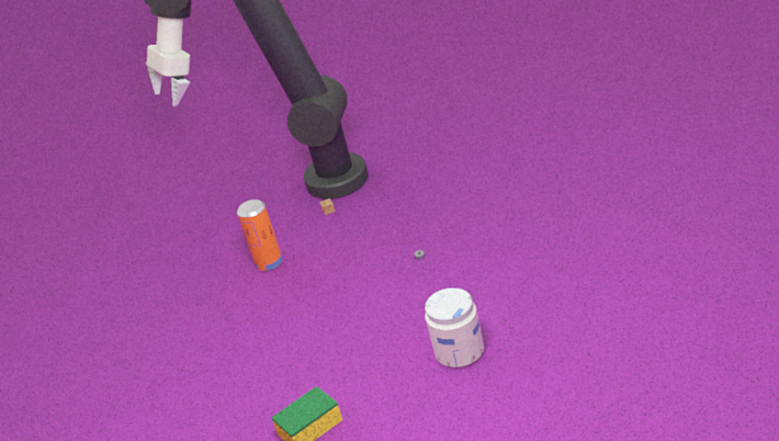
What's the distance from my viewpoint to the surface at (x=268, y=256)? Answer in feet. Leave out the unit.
6.7
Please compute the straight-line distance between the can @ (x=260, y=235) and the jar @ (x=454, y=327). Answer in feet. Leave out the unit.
1.6
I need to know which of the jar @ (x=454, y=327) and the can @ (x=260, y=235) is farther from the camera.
can
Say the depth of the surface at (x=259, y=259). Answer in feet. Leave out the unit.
6.7
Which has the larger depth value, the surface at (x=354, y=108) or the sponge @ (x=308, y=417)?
surface at (x=354, y=108)
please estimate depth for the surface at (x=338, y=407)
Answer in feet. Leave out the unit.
5.5
